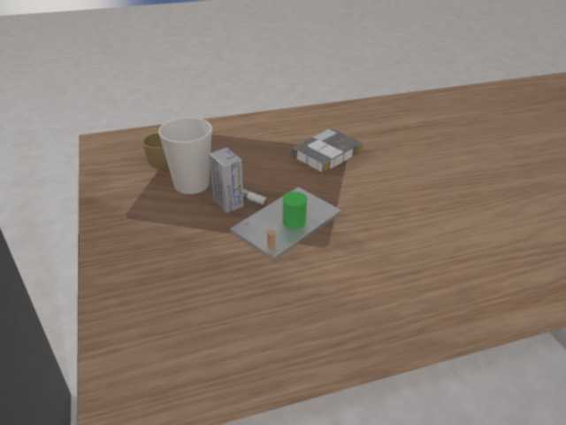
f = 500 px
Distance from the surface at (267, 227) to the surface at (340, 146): 27.8 cm
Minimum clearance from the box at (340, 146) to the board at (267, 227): 7.8 cm
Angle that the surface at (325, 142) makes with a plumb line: 90°
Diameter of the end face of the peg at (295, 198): 4.0 cm
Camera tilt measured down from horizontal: 38°
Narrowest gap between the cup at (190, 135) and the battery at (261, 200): 6.7 cm
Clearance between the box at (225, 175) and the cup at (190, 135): 2.4 cm
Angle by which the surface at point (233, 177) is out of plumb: 0°
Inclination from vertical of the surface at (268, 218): 90°
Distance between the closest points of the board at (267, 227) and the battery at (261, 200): 1.1 cm
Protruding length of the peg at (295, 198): 4.7 cm
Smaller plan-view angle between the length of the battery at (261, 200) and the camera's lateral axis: 31°
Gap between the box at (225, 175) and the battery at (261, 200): 0.8 cm
